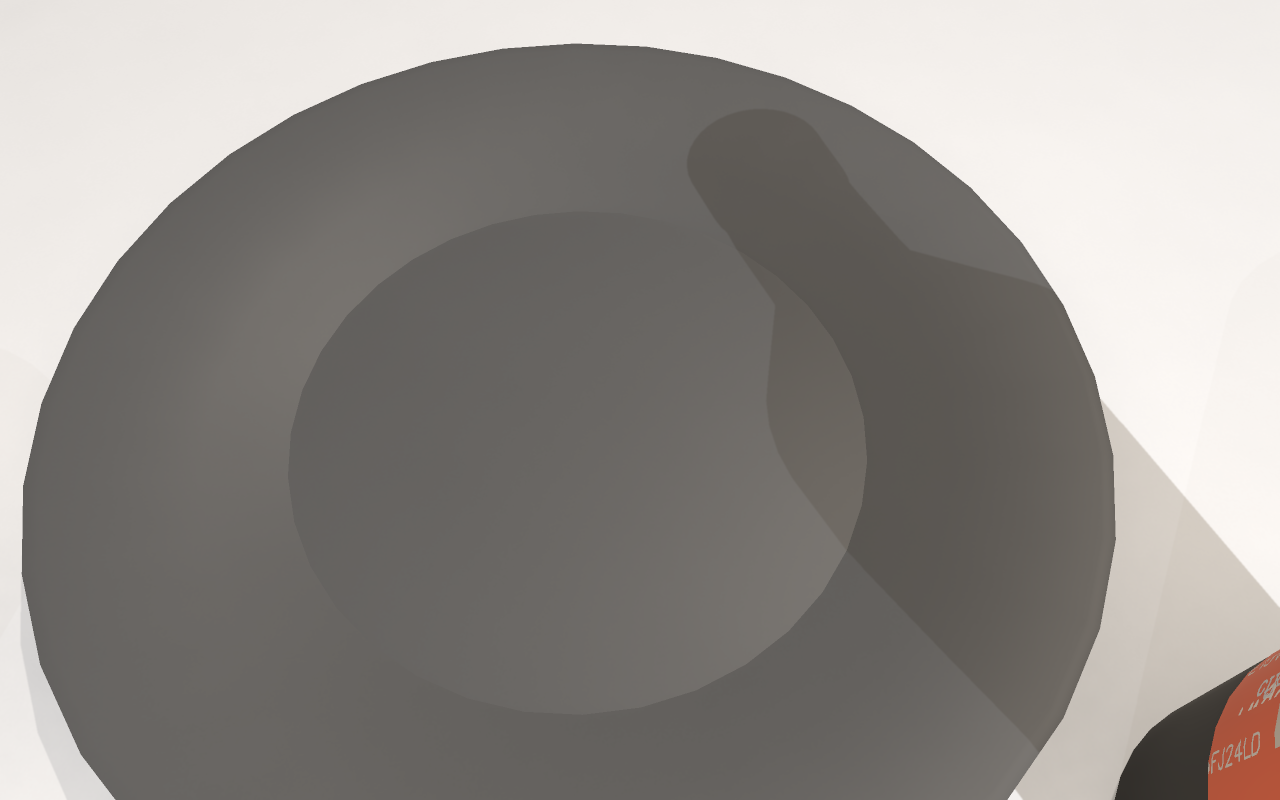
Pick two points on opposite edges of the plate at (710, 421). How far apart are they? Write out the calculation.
Physical span ≈ 24.5 cm
Endpoints: (37, 421), (1104, 421)
Span in the image = 1104 − 37 = 1067 px
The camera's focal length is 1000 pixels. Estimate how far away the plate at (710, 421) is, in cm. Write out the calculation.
Distance from the camera = focal length × physical span / span in the image = 1000 × 24.5 / 1067 = 23.0 cm
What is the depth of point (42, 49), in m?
0.326
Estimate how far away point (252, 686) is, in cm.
20.6
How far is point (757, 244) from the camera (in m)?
0.279
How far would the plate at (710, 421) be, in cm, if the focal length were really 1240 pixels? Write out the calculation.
Distance from the camera = focal length × physical span / span in the image = 1240 × 24.5 / 1067 = 28.5 cm
